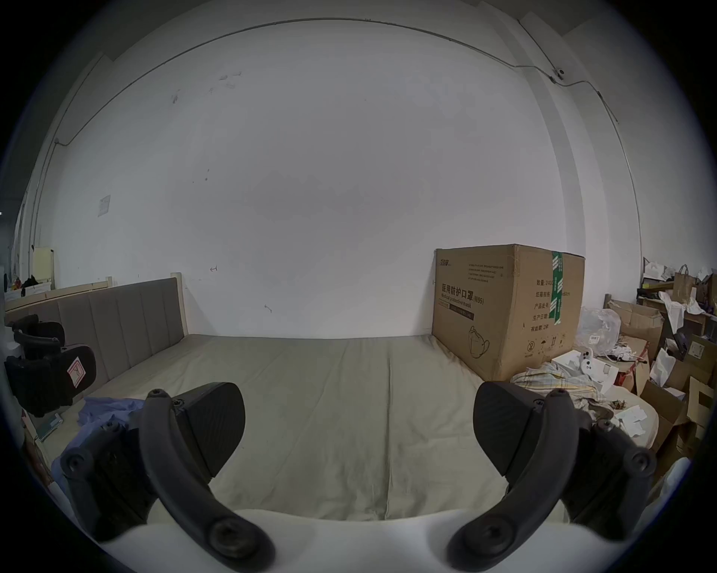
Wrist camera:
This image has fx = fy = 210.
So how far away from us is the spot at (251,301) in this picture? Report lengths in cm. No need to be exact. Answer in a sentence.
The distance between the lens and the spot at (251,301) is 107 cm.
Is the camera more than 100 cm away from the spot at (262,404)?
No
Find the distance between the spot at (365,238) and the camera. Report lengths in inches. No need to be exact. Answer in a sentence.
The camera sees the spot at (365,238) at a depth of 43 in.
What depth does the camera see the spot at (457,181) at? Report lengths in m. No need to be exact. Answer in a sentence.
The distance from the camera to the spot at (457,181) is 1.08 m.
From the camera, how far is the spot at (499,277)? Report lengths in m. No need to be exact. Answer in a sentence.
In this image, the depth of the spot at (499,277) is roughly 0.62 m.
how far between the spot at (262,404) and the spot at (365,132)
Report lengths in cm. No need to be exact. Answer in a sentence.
Measured point to point, the spot at (262,404) and the spot at (365,132) are 136 cm apart.
